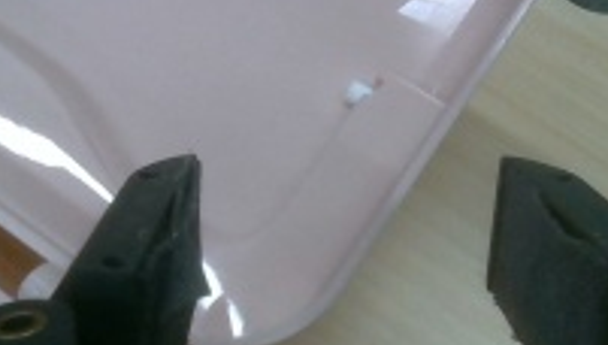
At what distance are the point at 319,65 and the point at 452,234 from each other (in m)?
0.11

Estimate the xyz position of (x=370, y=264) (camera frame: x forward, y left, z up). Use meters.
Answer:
(0.249, -0.025, -0.035)

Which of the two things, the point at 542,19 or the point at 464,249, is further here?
the point at 542,19

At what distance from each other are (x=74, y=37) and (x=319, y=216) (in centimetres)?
8.2

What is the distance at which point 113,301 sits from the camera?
0.226 feet

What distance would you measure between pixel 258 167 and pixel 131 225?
8.1cm

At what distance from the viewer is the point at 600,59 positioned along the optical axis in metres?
0.28

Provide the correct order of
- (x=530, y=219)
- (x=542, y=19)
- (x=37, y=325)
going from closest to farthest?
(x=37, y=325) < (x=530, y=219) < (x=542, y=19)

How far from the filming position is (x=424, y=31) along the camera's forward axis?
17.4 cm

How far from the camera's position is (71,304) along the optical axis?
0.07 m

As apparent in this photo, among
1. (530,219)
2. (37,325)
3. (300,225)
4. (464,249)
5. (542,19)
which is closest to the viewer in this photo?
(37,325)

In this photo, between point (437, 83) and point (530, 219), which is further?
point (437, 83)

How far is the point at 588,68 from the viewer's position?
27.5 centimetres

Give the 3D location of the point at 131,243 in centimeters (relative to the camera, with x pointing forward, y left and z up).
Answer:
(7.5, 2.0, -0.8)

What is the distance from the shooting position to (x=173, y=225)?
0.272 ft

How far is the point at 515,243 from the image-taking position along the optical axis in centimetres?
9.5

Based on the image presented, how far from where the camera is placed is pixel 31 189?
0.483 ft

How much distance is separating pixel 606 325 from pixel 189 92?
0.388ft

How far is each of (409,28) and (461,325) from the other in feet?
0.39

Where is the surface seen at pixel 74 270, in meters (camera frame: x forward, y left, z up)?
(0.071, 0.025, -0.011)

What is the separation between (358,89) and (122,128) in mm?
59

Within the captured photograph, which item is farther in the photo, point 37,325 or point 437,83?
point 437,83

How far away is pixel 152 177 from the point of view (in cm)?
9.3
